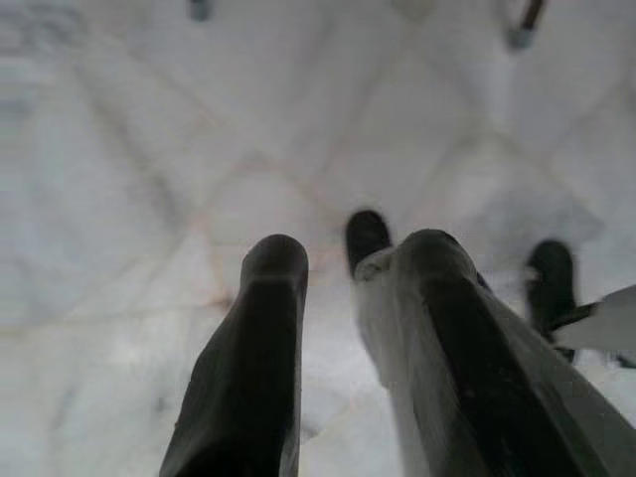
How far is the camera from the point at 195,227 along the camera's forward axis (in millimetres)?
615

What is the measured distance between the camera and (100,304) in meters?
0.636

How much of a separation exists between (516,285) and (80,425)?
72.5 cm

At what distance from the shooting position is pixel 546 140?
583 mm

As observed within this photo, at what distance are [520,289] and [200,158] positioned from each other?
1.694 feet

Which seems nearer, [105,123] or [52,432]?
[105,123]

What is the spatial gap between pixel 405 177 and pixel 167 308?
1.357 feet

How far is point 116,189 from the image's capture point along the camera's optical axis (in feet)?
2.018

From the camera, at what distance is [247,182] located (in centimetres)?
60.3

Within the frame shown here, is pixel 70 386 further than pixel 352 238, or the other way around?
pixel 70 386

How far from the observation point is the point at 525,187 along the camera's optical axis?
592 mm

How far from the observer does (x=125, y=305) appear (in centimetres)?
63.4

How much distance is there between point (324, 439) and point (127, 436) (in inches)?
12.59

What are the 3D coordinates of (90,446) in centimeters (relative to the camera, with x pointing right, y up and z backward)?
(-37.7, -34.0, -66.6)

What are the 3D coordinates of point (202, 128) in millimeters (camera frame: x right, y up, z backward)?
(-175, 162, -597)

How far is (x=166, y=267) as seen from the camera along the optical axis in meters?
0.625

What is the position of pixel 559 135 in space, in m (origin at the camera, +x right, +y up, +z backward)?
(0.342, 0.148, -0.582)

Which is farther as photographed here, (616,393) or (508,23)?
(616,393)

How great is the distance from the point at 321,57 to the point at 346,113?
3.42 inches

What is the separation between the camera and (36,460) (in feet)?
2.212

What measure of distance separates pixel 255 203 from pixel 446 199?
0.921 ft
